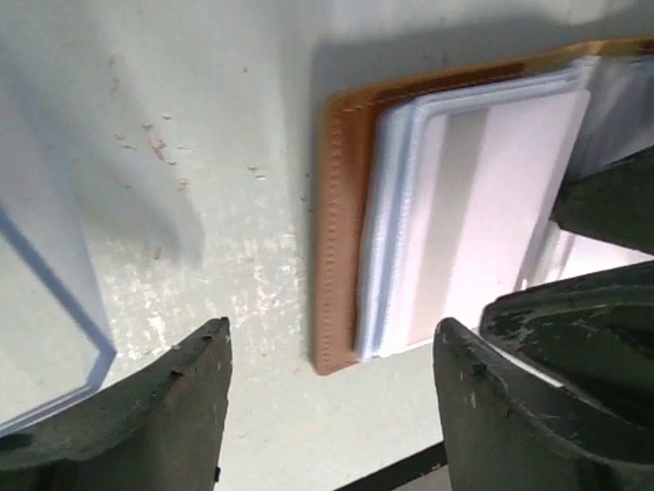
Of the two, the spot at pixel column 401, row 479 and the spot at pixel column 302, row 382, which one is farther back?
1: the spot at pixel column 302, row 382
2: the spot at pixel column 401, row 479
2
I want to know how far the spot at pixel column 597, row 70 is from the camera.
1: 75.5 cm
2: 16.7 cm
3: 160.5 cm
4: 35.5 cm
2
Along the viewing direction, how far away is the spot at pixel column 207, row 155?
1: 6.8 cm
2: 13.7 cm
2
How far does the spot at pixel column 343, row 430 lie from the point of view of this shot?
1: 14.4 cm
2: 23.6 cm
2
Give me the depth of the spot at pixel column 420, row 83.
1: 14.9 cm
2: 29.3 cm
1
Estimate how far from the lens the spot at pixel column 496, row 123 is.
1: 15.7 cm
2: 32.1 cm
1
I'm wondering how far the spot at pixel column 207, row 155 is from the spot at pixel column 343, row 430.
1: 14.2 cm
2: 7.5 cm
1
